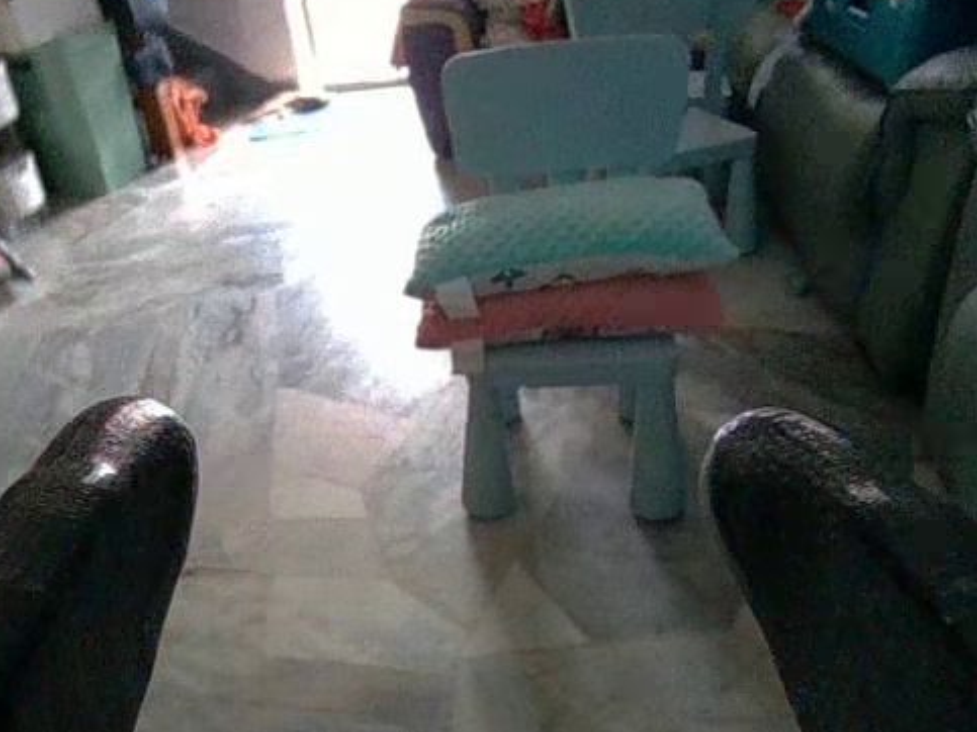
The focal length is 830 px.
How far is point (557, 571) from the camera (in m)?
1.217
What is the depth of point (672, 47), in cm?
120.7
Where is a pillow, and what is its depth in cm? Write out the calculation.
Location: (619, 227)
Edge pixels: (417, 252), (714, 217)
Size in pixels = √((714 − 417)² + (252 − 217)²) = 299 px
Actual size ≈ 40.7 cm
Depth = focal length × actual size ÷ size in pixels = 830 × 40.7 ÷ 299 = 113.0 cm
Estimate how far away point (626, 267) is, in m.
1.110
